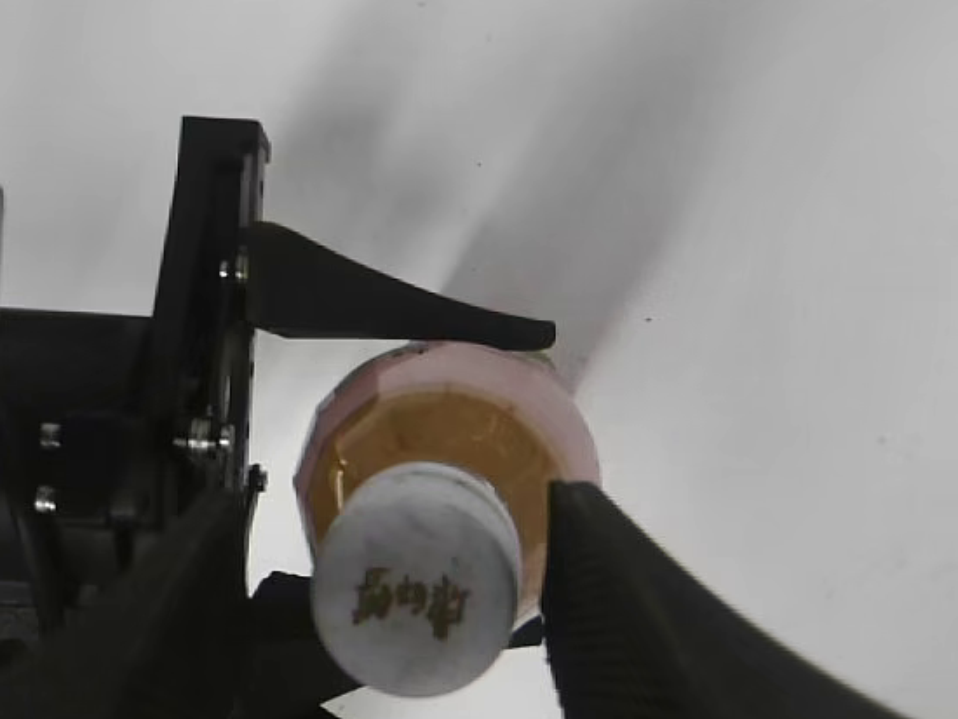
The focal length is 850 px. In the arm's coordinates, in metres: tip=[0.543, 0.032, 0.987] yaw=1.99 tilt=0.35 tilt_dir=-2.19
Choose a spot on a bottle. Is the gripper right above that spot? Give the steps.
Bottle: pixel (438, 448)
Spot straight below the gripper: (396, 551)
Gap right in the picture ≈ 0.001 m
Gap up in the picture ≈ 0.008 m
Picture right, in the arm's axes = (cos(yaw), sin(yaw)) = (cos(1.99), sin(1.99)) = (-0.407, 0.913)
Picture up, in the arm's axes = (-sin(yaw), cos(yaw)) = (-0.913, -0.407)
Move = gap right × picture right + gap up × picture up = 0.001 × (-0.407, 0.913) + 0.008 × (-0.913, -0.407) = (-0.008, -0.002) m
New position = tip + move = (0.543, 0.032) + (-0.008, -0.002) = (0.535, 0.030) m
Distance to move = √((-0.008)² + (-0.002)²) = 0.008 m
Lined up (within 0.02 m)? 0.008 < 0.02, so yes
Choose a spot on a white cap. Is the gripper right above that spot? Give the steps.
White cap: pixel (418, 561)
Spot straight below the gripper: (396, 551)
Gap right in the picture ≈ 0.004 m
Gap up in the picture ≈ 0.001 m
Picture right, in the arm's axes = (cos(yaw), sin(yaw)) = (cos(1.99), sin(1.99)) = (-0.407, 0.913)
Picture up, in the arm's axes = (-sin(yaw), cos(yaw)) = (-0.913, -0.407)
Move = gap right × picture right + gap up × picture up = 0.004 × (-0.407, 0.913) + 0.001 × (-0.913, -0.407) = (-0.003, 0.003) m
New position = tip + move = (0.543, 0.032) + (-0.003, 0.003) = (0.540, 0.035) m
Distance to move = √((-0.003)² + 0.003²) = 0.004 m
Lined up (within 0.02 m)? 0.004 < 0.02, so yes
